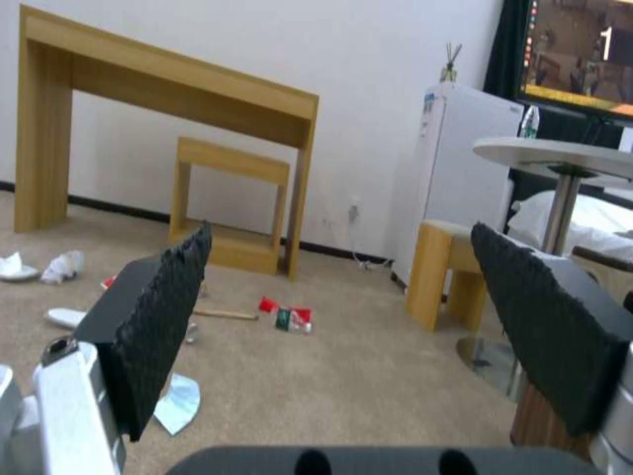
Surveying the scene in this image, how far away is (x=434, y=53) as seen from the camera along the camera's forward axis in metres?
2.329

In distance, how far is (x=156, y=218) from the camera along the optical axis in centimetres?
214.2

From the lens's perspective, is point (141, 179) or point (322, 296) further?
point (141, 179)

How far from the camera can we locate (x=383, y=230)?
8.144 ft

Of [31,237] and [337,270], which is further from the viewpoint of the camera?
[337,270]

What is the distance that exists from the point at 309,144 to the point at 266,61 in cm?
77.3

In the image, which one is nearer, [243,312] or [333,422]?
[333,422]

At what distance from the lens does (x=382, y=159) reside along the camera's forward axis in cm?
238.8

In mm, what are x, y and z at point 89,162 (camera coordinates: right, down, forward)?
(-1473, -366, 2026)

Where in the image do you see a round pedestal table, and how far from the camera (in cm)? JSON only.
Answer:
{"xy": [561, 155], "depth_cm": 99.6}

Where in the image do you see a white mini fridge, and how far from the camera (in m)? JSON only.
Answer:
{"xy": [462, 178], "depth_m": 1.906}

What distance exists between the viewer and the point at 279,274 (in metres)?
1.799

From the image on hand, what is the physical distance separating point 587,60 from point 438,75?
4.692ft

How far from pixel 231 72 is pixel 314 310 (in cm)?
96.4

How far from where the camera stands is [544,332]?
3.42 inches

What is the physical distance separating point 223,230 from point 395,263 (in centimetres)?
117.5

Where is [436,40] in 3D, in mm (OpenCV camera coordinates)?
(892, -1099, 2318)

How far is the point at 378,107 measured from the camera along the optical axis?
2318 millimetres

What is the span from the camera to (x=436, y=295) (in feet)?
5.205
